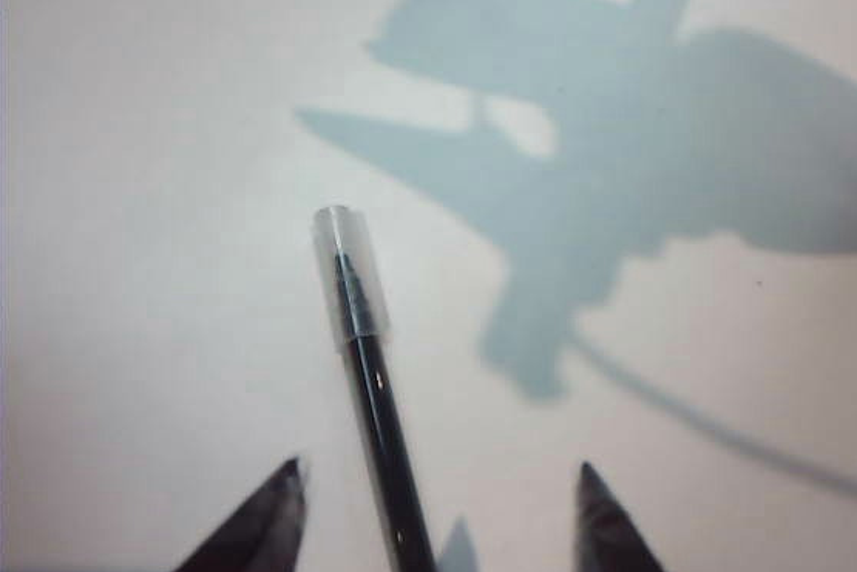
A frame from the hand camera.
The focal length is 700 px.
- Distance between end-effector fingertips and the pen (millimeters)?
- 86 mm from the fingertips.
